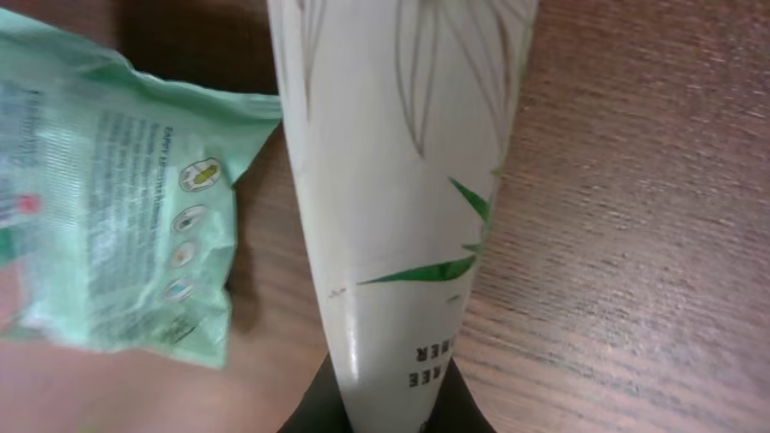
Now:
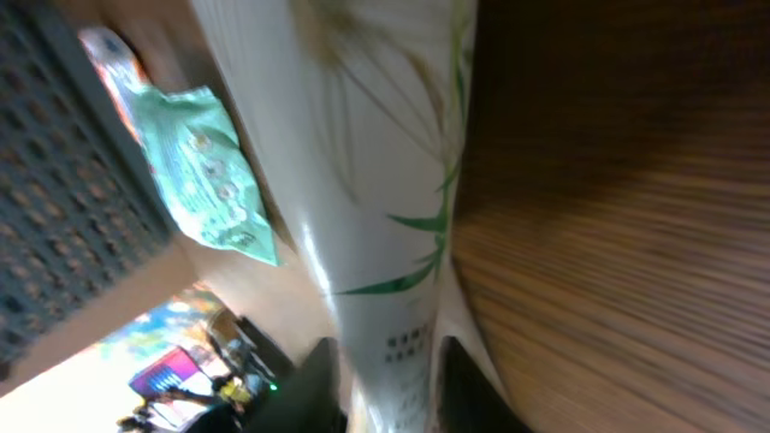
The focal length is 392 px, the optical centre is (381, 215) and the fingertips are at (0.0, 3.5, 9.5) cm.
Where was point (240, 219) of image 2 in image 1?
[176, 299]
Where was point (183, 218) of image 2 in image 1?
[74, 308]
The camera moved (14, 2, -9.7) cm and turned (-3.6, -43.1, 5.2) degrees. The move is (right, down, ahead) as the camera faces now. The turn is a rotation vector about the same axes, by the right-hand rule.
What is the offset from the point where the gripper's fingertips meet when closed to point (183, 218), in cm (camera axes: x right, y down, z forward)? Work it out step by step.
In image 1: (74, 308)
Lens distortion: small
Corrected for the turn = (74, 308) rotated by (3.6, 43.1, -5.2) degrees = (423, 275)
Shift in x = 423 - 183 = 240 px
Pixels from centre = 423 - 381 = 42 px
Depth = (focal length * move right - pixels from centre * move ahead) / shift = (392 * 14 - 42 * (-9.7)) / 240 = (5488 - (-407.4)) / 240 = 5895.4 / 240 = 24.6 cm
Right of the camera = (x - centre x) * depth / focal length = (183 - 381) * 24.6 / 392 = -12.4 cm
Down from the camera = (y - centre y) * depth / focal length = (218 - 215) * 24.6 / 392 = 0.2 cm
Offset = (right, down, depth) - fingertips = (-12.4, 0.2, 24.6) - (0.0, 3.5, 9.5) = (-12.4, -3.3, 15.1) cm
Would closing now pinch that exact spot? no
